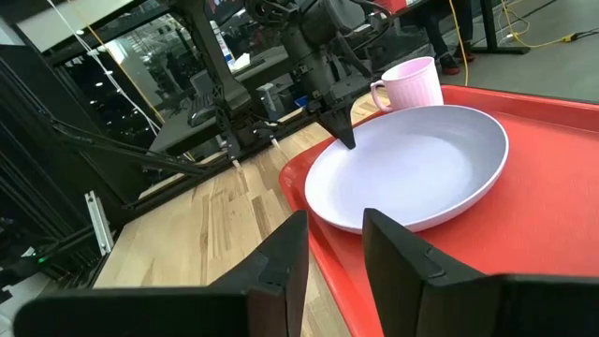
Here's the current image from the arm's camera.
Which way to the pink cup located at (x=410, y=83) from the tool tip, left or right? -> Confirmed: right.
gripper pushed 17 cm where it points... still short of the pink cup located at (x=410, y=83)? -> yes
